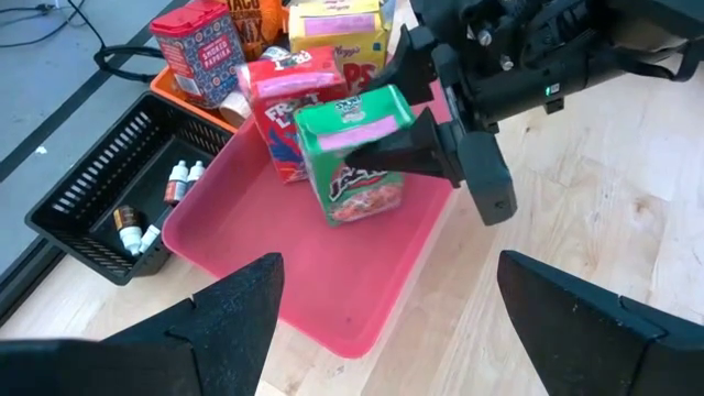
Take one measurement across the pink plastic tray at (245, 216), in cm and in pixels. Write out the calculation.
Actual span ≈ 19.6 cm
Edges: (206, 174), (407, 275)
Span in pixels = √((407 − 206)² + (275 − 174)²) = 225 px
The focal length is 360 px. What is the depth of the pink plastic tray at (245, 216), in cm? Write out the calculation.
Depth = focal length × actual span / span in pixels = 360 × 19.6 / 225 = 31.4 cm
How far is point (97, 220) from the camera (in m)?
0.34
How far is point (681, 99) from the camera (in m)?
0.40
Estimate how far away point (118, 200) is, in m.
0.35
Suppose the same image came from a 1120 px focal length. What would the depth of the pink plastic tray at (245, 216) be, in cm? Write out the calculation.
Depth = focal length × actual span / span in pixels = 1120 × 19.6 / 225 = 97.6 cm
